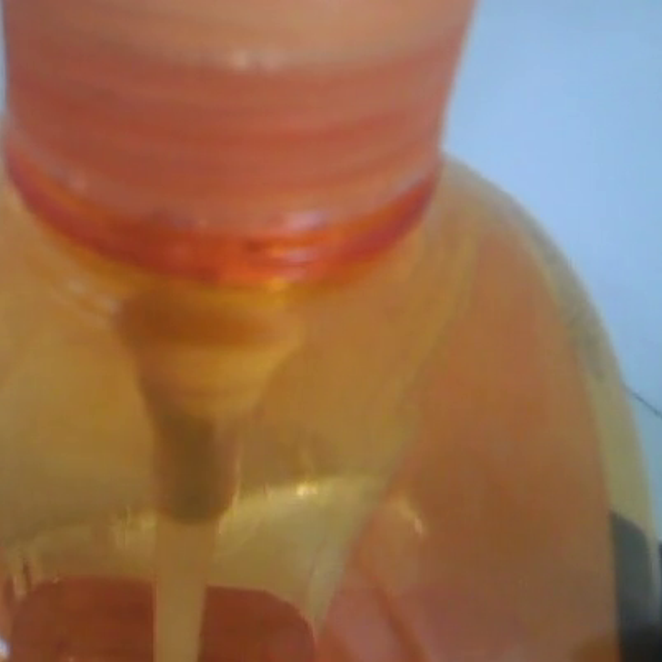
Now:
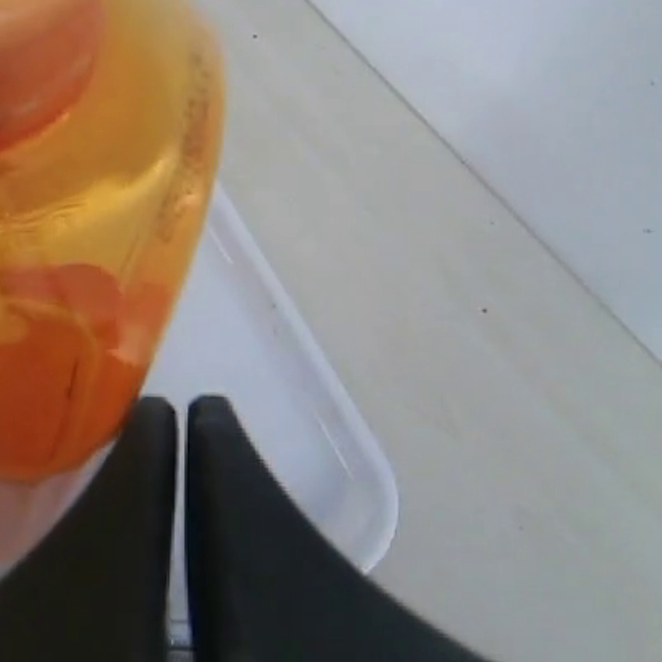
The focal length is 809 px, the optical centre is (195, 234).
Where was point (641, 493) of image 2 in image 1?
out of view
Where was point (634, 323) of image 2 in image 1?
out of view
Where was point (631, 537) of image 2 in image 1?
out of view
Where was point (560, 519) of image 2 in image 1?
out of view
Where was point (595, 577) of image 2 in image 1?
out of view
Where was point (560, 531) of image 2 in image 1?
out of view
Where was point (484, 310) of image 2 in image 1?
out of view
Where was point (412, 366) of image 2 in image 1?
out of view
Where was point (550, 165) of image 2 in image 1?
out of view
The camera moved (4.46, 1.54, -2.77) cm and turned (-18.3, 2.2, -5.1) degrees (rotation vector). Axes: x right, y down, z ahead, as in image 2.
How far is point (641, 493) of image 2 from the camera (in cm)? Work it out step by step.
Match in image 1: out of view, so can't triangulate
Depth ≈ 31.6 cm
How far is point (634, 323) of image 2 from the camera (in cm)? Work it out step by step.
Match in image 1: out of view, so can't triangulate
Depth ≈ 34.9 cm
